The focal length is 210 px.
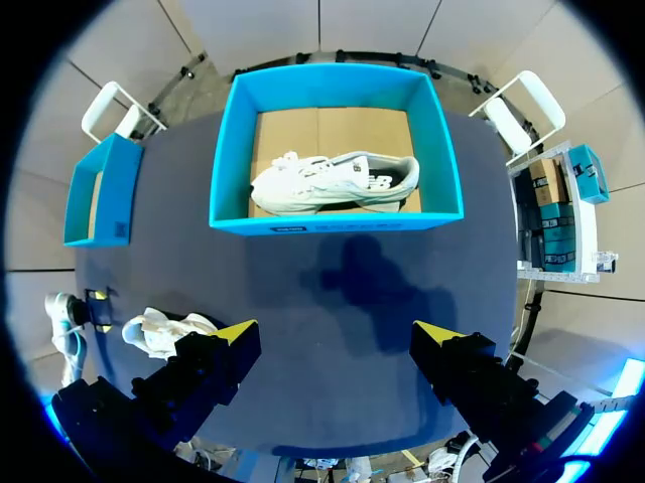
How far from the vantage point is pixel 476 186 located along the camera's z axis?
0.425m

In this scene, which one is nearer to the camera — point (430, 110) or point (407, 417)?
point (430, 110)

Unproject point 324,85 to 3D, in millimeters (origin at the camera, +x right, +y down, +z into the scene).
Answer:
(-25, -328, 336)

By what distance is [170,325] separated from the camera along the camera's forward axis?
0.326 m

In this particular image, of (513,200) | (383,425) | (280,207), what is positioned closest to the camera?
(280,207)

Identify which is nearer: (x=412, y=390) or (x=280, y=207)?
(x=280, y=207)

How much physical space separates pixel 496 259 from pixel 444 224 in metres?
0.181

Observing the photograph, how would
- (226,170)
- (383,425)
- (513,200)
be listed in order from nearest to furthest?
(226,170)
(383,425)
(513,200)

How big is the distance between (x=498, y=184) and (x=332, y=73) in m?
0.487

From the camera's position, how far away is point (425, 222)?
31.2 cm

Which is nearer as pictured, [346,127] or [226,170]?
[226,170]

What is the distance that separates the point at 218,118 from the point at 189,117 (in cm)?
137.2

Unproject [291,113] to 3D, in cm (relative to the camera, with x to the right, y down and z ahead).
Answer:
(-10.2, -30.8, 40.9)

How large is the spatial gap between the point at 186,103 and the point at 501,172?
2.176 meters

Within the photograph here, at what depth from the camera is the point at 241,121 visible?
325 millimetres

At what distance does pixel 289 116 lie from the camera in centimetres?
40.8

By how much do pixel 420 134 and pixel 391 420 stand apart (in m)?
0.675

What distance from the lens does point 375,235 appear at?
1.343 feet

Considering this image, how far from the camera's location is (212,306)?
39.1 centimetres

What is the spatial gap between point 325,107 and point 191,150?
13.66 inches

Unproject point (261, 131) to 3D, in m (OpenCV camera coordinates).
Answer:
(-0.168, -0.261, 0.404)

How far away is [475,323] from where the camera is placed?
411 mm

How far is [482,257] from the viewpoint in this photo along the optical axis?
41.8 cm
